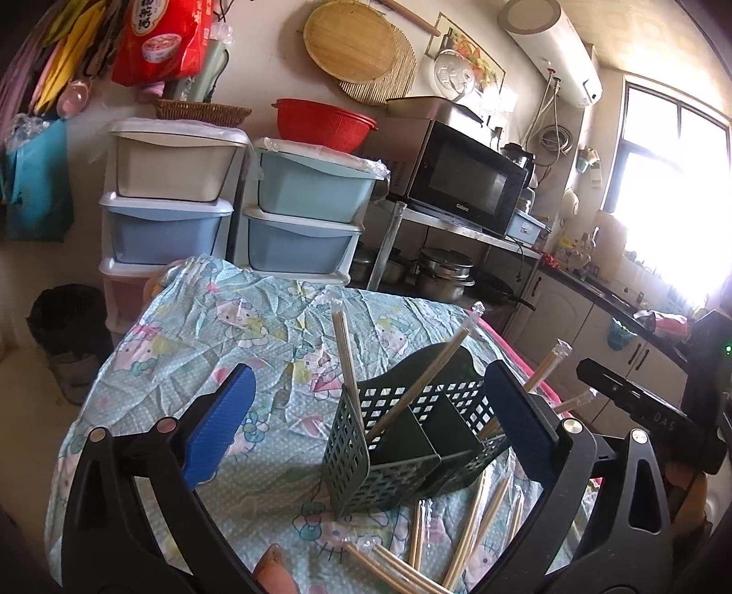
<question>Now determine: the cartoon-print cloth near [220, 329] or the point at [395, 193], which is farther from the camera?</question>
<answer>The point at [395, 193]</answer>
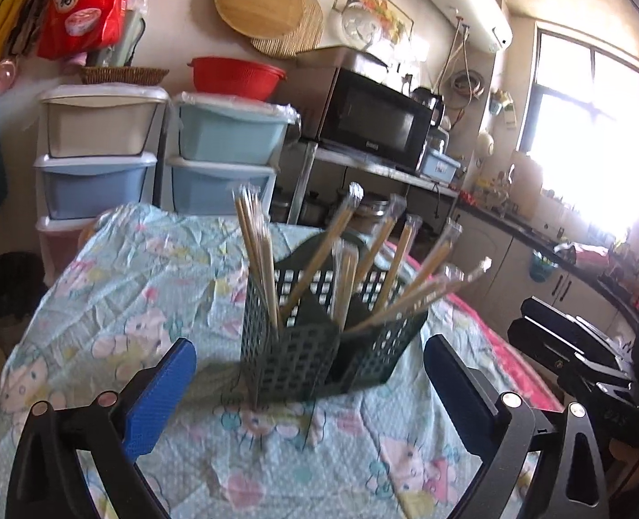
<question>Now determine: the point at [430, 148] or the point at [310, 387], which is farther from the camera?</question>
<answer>The point at [430, 148]</answer>
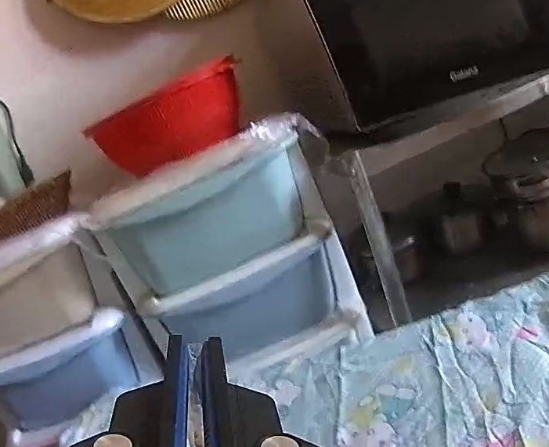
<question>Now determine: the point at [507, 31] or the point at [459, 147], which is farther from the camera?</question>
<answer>The point at [459, 147]</answer>
